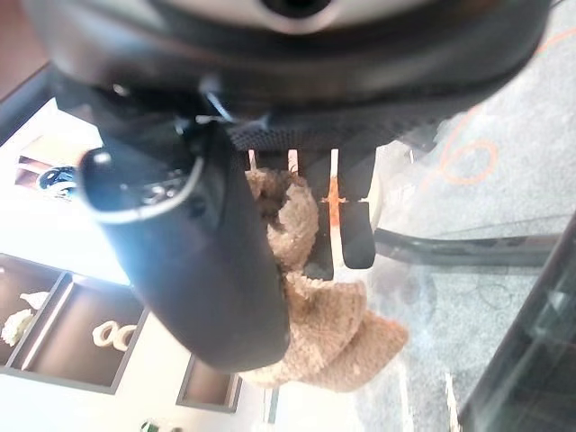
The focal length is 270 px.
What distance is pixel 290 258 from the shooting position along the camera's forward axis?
0.084m

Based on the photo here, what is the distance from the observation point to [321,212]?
0.361 feet

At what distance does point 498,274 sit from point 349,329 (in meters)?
0.639

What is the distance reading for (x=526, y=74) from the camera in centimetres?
67.9

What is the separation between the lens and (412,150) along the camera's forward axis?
1.016 m

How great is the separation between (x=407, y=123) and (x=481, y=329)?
0.661 m

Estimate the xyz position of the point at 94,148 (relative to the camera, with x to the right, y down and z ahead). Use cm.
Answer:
(-3.8, -1.4, 5.3)

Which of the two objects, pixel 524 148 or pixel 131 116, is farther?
pixel 524 148

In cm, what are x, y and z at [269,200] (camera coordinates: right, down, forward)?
(-0.6, -0.7, 8.6)

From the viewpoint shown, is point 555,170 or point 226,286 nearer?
point 226,286

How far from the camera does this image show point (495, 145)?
70.7 centimetres

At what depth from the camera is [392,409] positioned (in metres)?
0.692

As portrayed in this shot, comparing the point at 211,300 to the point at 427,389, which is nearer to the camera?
the point at 211,300

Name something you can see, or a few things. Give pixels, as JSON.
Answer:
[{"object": "cloth", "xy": [311, 296]}]

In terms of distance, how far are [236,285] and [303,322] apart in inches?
1.30

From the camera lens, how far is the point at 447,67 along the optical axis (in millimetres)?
49

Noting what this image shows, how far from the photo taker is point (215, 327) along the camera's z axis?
2.70 inches

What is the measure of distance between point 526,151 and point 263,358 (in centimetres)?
80.3
